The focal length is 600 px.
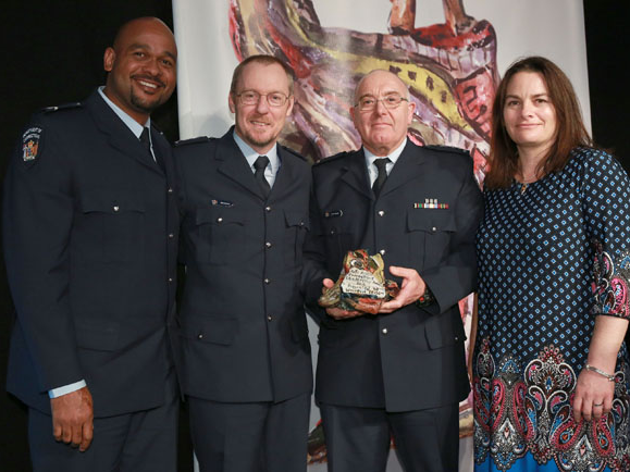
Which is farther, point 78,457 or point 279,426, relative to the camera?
point 279,426

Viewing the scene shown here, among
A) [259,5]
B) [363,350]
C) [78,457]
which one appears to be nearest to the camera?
[78,457]

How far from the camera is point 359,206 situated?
211 cm

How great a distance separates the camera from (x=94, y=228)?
5.77 feet

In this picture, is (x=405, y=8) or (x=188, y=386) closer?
(x=188, y=386)

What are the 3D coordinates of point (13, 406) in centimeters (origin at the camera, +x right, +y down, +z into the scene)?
(-113, 64, 225)

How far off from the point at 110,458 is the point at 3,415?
759 mm

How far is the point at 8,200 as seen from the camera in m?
1.66

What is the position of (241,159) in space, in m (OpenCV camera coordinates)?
(-0.26, -0.27, 2.09)

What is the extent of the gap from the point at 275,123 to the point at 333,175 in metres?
0.29

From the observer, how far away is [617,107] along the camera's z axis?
3.42 m

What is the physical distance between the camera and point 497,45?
319 centimetres

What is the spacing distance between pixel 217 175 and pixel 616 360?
4.50 feet

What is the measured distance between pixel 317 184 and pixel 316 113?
26.0 inches

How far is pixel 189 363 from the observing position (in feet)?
6.45

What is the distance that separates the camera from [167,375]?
1877 mm

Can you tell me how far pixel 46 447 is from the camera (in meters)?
1.69

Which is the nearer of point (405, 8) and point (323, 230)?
point (323, 230)

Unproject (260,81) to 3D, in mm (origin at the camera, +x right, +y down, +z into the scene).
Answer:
(-192, -547, 2115)

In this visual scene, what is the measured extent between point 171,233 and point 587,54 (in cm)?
273

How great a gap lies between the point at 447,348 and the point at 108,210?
118 cm

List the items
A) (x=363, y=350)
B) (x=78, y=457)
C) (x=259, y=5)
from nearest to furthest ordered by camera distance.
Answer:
(x=78, y=457) → (x=363, y=350) → (x=259, y=5)

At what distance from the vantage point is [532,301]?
5.81ft
